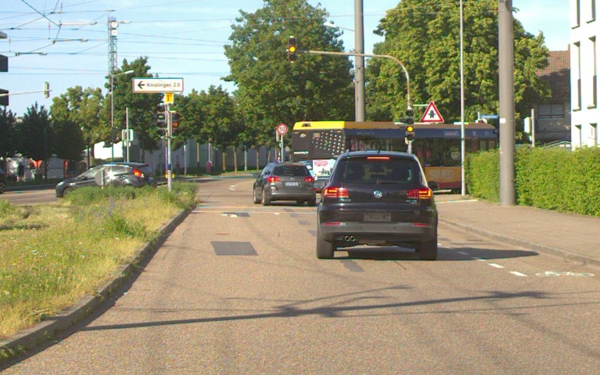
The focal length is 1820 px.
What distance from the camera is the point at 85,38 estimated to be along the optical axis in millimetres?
62045

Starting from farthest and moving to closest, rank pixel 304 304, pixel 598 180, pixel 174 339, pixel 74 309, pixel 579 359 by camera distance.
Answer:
pixel 598 180 → pixel 304 304 → pixel 74 309 → pixel 174 339 → pixel 579 359

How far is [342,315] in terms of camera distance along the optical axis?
1750 centimetres

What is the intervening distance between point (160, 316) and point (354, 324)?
187cm

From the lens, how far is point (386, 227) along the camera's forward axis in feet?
87.3

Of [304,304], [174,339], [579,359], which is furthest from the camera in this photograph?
[304,304]

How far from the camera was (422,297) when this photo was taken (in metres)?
20.0

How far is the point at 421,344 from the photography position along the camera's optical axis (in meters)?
15.0

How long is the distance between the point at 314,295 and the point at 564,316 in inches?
131

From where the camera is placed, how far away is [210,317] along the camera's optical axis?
17.2 metres

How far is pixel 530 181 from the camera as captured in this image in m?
53.7

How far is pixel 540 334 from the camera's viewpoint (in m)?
16.0

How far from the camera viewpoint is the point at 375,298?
19.7 m

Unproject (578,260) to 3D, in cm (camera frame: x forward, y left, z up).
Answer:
(2793, -428, -112)

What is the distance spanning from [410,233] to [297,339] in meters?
11.8

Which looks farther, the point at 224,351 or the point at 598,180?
the point at 598,180

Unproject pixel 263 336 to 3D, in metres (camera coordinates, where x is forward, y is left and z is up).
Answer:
(15.60, 0.32, -1.27)

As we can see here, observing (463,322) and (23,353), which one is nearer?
(23,353)

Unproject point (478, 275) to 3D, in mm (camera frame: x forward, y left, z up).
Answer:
(23998, -2352, -1150)

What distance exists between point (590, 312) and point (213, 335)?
4.86 meters

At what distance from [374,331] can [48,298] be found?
2.90m

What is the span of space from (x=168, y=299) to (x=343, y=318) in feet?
8.66

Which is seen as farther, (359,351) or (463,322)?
(463,322)
